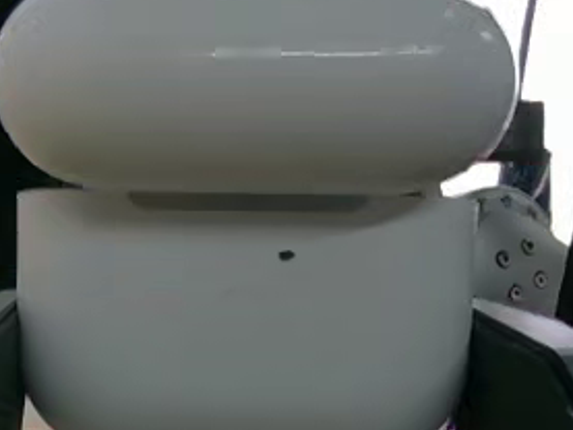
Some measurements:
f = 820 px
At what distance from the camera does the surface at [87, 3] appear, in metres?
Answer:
The depth is 0.078 metres.
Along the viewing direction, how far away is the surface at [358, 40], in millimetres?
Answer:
About 78 millimetres from the camera.
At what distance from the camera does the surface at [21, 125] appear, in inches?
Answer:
3.1 inches.
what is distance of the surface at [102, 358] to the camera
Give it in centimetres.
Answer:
Somewhere near 8.5 centimetres.
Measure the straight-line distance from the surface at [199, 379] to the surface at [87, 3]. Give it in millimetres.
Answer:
Somewhere around 40 millimetres.
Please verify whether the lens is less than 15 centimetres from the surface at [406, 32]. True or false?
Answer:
True
